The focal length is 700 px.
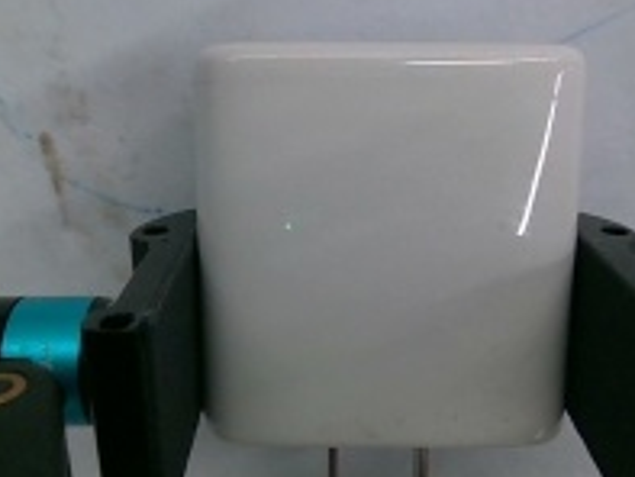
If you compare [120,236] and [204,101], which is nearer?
[204,101]

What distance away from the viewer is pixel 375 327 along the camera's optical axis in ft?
0.291

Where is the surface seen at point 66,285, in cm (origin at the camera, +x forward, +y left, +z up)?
(12.0, 4.3, -0.8)

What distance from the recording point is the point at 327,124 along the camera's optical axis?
0.087m

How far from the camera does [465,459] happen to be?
4.78 inches

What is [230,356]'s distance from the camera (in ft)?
0.297

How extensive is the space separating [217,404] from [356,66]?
0.047m

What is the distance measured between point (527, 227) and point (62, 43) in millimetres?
79

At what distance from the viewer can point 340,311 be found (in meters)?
0.089

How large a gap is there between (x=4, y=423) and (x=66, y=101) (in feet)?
0.217

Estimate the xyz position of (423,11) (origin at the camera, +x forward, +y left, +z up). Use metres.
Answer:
(0.113, -0.017, 0.036)

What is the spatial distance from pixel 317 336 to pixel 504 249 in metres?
0.026

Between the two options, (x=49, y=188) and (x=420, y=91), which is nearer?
(x=420, y=91)

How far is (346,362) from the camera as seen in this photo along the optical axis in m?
0.090

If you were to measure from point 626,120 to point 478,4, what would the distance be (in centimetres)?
3.0

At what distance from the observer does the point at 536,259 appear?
87mm

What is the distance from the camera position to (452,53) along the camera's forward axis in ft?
0.281

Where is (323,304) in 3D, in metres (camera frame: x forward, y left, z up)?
(0.089, -0.001, -0.008)

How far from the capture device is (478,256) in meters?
0.087

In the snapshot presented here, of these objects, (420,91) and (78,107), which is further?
(78,107)

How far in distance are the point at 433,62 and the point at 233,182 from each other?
29 millimetres
